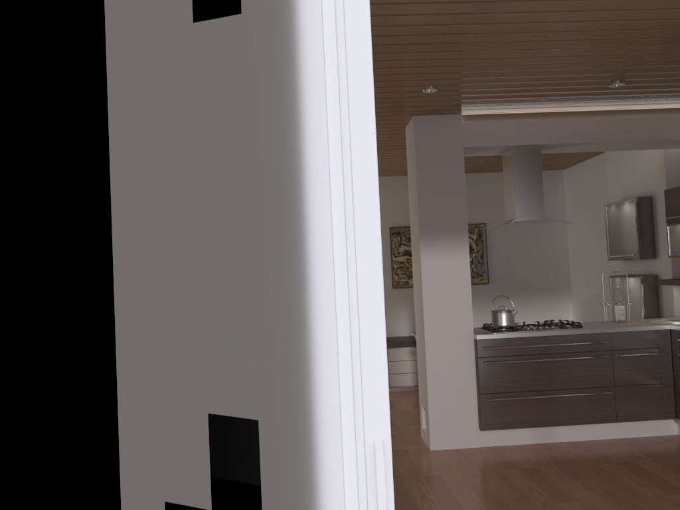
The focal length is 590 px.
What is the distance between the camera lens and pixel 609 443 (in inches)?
183

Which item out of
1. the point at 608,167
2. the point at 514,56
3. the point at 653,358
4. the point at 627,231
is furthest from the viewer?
the point at 608,167

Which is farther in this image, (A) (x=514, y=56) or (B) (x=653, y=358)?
(B) (x=653, y=358)

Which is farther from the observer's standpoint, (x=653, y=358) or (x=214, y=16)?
(x=653, y=358)

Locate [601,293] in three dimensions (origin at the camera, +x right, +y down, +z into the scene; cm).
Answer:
(311, 45, 699)

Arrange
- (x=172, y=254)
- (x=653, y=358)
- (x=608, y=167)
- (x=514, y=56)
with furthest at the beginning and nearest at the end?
(x=608, y=167) > (x=653, y=358) > (x=514, y=56) > (x=172, y=254)

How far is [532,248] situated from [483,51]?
481 cm

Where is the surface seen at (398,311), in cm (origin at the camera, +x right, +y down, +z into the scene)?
(77, 73, 768)

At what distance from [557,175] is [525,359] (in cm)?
396

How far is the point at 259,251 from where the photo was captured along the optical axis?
1258mm

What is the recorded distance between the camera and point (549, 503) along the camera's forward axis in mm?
3543

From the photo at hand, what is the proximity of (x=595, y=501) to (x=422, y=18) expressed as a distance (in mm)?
2954

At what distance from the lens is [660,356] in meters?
4.75

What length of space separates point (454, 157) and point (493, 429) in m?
2.20

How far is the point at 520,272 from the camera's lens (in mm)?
7785

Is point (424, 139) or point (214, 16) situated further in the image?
point (424, 139)

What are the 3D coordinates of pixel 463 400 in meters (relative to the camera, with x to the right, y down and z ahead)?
(0.99, 1.17, 4.73)

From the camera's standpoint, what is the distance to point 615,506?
11.3 ft

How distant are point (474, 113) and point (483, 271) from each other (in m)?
3.32

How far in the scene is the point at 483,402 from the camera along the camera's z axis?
15.3ft

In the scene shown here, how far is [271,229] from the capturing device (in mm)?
1261

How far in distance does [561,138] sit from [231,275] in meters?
4.27

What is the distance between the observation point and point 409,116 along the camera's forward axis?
481cm
